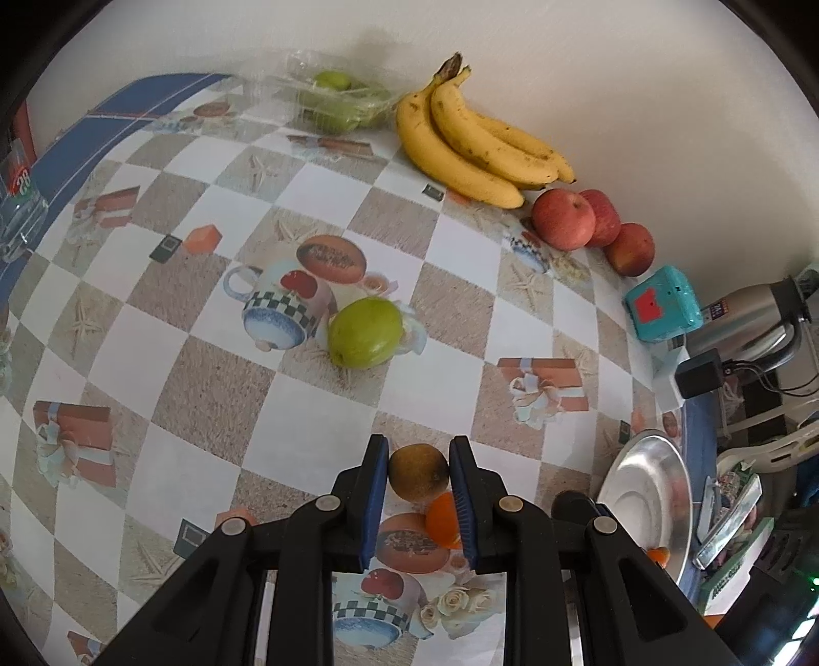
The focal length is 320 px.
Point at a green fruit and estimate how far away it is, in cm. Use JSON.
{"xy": [365, 334], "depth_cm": 17.0}
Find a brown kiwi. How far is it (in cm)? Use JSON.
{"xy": [419, 470], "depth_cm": 10.8}
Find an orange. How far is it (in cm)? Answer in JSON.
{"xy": [442, 519], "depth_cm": 15.7}
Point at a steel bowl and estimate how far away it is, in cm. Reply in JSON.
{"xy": [646, 486], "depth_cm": 25.6}
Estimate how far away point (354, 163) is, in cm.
25.4
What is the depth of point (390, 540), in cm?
16.6
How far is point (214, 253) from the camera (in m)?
0.183
